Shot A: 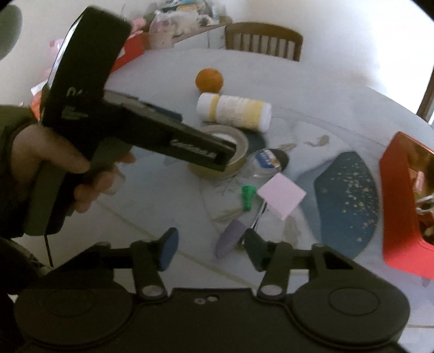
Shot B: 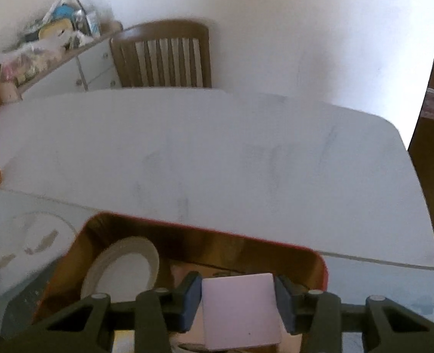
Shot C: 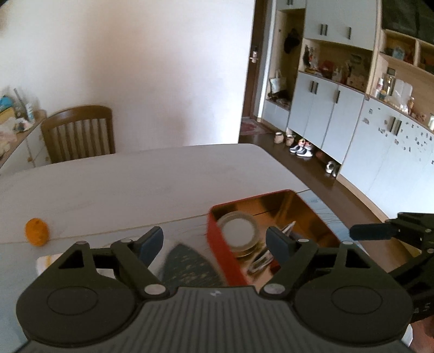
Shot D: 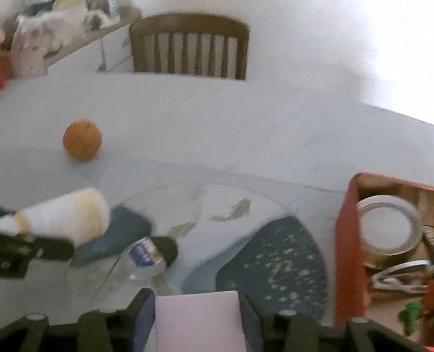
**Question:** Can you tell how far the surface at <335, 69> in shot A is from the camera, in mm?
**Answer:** 862 mm.

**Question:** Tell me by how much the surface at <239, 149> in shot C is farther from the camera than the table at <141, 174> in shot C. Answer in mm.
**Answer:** 147 mm.

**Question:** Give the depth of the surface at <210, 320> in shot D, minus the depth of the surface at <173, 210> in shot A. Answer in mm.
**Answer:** -95 mm.

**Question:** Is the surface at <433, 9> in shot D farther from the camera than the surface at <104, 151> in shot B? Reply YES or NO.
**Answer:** YES.

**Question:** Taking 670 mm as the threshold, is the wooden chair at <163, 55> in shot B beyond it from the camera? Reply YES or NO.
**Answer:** YES.

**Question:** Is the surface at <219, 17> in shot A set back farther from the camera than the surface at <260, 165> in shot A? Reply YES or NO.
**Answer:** YES.

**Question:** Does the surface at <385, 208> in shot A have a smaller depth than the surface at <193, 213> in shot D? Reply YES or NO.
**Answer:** YES.

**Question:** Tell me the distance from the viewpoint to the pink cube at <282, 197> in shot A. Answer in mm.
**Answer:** 208 mm.

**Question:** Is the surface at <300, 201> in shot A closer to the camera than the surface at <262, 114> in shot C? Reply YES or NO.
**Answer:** YES.

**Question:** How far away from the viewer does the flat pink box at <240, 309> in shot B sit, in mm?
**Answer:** 122 mm.

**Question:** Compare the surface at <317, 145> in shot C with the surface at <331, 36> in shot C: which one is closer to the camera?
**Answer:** The surface at <331, 36> in shot C.

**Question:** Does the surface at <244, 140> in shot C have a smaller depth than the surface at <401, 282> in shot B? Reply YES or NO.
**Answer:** NO.

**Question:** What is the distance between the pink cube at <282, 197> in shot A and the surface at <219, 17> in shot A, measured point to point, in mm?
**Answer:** 1194 mm.

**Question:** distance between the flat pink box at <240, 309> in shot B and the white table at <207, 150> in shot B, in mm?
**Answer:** 256 mm.

